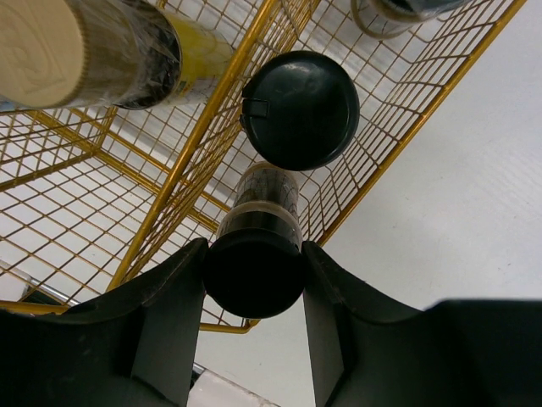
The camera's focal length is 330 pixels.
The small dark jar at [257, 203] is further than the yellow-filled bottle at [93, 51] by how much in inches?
With the yellow-filled bottle at [93, 51] set to zero depth, the small dark jar at [257, 203] sits at 3.2 in.
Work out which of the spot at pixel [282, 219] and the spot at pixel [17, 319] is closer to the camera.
The nearer to the camera, of the spot at pixel [282, 219] and the spot at pixel [17, 319], is the spot at pixel [17, 319].
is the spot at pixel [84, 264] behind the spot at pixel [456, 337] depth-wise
yep
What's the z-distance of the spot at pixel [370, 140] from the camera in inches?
Measured from the camera, the spot at pixel [370, 140] is 9.9 in away.
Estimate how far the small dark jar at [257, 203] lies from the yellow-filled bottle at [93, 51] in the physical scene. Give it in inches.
The direct distance between the yellow-filled bottle at [93, 51] and the small dark jar at [257, 203] works out to 3.7 in.
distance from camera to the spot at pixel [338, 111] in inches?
The image puts the spot at pixel [338, 111] at a depth of 4.3 in.
